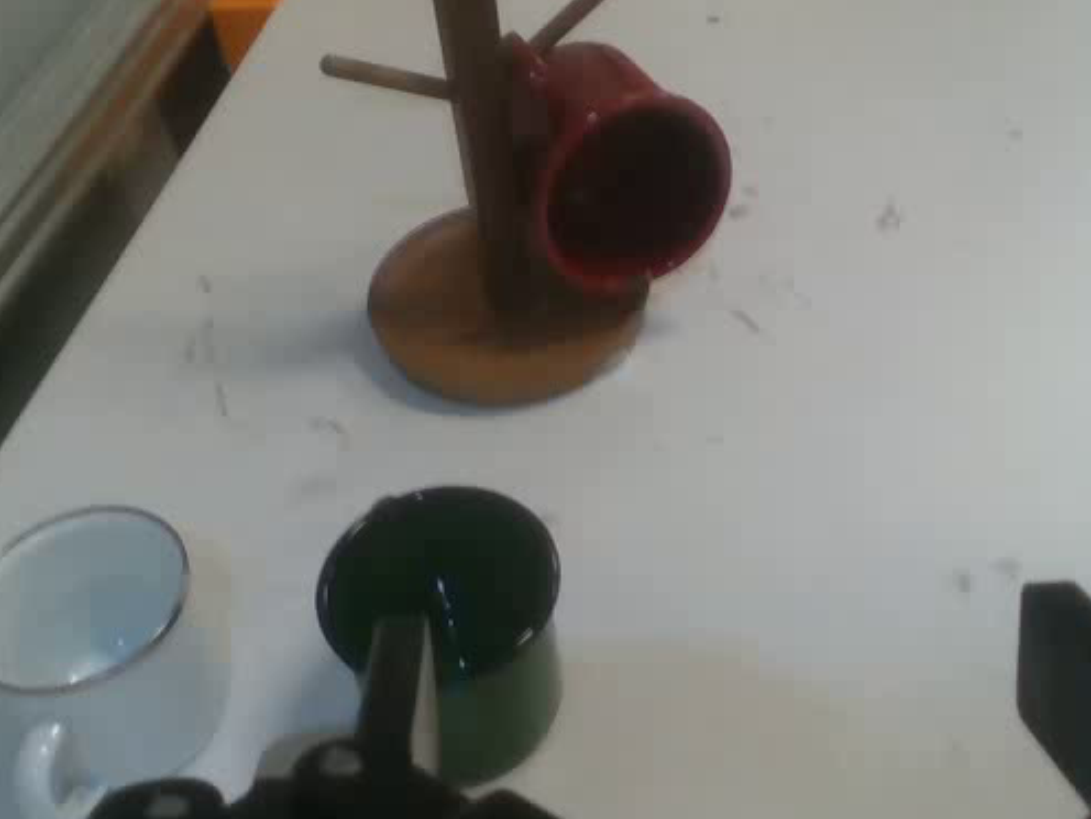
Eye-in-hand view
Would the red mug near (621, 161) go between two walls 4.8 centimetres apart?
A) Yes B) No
B)

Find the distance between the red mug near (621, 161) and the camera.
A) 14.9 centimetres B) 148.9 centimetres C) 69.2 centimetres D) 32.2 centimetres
C)

